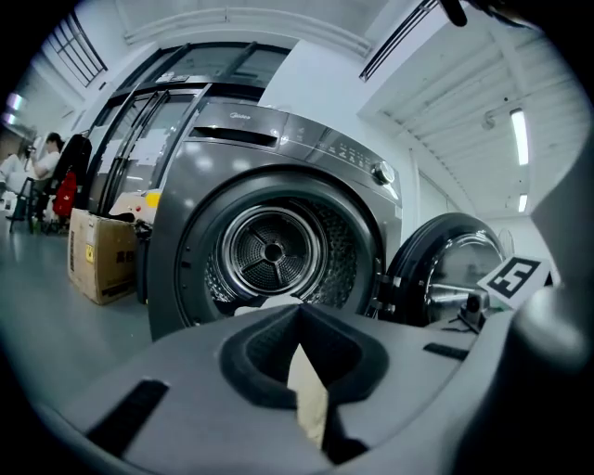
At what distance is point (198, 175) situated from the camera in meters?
0.215

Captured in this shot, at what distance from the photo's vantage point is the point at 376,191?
1.063 ft

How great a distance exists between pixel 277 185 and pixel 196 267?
22.1 centimetres

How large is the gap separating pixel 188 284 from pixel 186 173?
0.211 metres

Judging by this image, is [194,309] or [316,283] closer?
[194,309]

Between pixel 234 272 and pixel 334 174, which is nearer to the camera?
pixel 334 174

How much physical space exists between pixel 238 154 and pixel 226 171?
0.040 meters

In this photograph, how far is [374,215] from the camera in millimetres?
320

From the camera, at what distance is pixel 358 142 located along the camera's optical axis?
0.320 m

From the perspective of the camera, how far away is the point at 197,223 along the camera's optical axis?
22.4 cm

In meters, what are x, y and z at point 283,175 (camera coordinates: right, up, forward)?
(-0.028, 0.121, 0.266)

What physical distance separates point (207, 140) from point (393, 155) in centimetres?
226.8

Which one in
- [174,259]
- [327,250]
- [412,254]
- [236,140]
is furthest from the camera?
[327,250]

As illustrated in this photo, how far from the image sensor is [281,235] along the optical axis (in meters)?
0.757

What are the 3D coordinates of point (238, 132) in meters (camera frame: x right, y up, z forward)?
(-0.123, 0.215, 0.237)

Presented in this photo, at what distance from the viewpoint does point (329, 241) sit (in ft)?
2.488

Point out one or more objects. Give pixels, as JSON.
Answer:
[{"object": "cream strip", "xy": [309, 404]}]

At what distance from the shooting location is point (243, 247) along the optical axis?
2.301 feet
